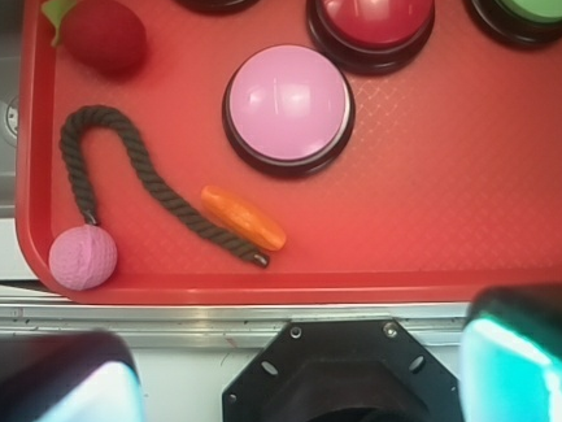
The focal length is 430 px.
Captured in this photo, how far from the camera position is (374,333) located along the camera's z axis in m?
0.266

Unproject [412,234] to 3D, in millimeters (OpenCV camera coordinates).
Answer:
(88, 16, 283)

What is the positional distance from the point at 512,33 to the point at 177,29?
0.749 feet

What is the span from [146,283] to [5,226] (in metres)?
0.107

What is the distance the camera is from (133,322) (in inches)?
11.06

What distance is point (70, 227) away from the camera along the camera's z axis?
0.288 m

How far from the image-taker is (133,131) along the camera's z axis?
0.282 meters

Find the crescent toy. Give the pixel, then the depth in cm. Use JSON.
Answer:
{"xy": [244, 218], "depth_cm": 26.6}

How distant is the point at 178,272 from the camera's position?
0.949 ft

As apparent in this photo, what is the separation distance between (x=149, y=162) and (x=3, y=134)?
0.363 ft

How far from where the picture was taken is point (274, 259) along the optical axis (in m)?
0.285

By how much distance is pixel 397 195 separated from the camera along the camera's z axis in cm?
28.4

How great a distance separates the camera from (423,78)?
0.940 ft

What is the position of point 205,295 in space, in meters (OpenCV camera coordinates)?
(-0.048, 0.054, 0.277)

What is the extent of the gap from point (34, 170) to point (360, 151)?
215 mm
